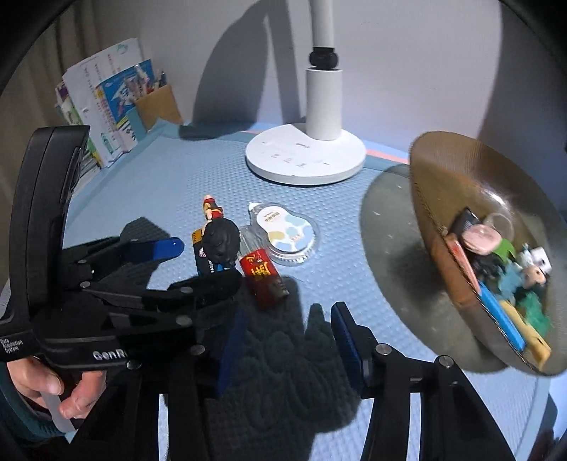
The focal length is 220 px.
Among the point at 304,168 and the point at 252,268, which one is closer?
the point at 252,268

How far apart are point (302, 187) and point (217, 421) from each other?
228mm

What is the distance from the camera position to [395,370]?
0.205ft

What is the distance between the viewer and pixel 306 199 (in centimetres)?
21.9

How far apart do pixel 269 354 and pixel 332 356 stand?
0.043 metres

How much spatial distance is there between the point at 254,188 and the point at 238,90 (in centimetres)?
25.3

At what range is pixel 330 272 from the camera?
16.8cm

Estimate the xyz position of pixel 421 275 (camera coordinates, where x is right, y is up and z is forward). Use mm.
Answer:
(115, -22, 157)

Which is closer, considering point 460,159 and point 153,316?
point 153,316

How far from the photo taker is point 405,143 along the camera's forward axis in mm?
272

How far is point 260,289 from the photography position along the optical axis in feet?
0.507

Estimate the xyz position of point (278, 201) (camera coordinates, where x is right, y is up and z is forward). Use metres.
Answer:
(-0.008, 0.048, 0.218)

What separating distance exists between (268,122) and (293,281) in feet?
1.086

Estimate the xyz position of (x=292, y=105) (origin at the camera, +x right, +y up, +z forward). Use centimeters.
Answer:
(1.1, 24.6, 31.5)

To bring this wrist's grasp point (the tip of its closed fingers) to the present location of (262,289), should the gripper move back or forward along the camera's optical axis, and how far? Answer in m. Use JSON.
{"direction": "forward", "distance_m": 0.025}

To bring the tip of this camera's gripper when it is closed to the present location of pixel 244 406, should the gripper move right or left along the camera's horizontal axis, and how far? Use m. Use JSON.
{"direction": "left", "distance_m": 0.028}

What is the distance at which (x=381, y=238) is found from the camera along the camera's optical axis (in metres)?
0.183

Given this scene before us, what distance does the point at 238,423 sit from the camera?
106mm

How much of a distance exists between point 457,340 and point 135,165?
513mm

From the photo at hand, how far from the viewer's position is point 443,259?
10.4cm

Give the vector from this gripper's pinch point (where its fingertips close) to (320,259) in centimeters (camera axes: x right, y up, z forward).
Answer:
(2.7, 2.9, 4.7)

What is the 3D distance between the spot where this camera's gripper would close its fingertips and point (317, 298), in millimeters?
35

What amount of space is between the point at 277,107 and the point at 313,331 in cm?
36.2

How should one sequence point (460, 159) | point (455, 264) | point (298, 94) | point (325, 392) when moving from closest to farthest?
point (455, 264)
point (325, 392)
point (460, 159)
point (298, 94)

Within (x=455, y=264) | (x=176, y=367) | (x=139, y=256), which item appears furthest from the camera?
(x=139, y=256)

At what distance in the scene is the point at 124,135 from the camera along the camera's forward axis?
358 millimetres

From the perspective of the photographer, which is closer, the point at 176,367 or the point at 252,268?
the point at 176,367
